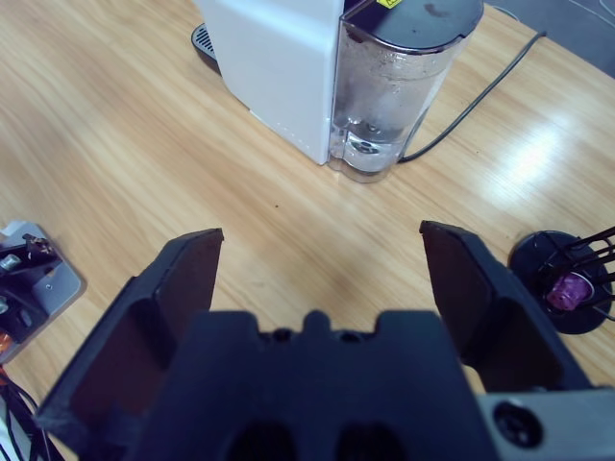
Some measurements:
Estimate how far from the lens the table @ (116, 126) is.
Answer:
about 359 millimeters
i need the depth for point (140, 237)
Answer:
about 310 millimeters
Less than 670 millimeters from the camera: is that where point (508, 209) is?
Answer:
yes
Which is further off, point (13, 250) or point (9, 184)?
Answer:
point (9, 184)
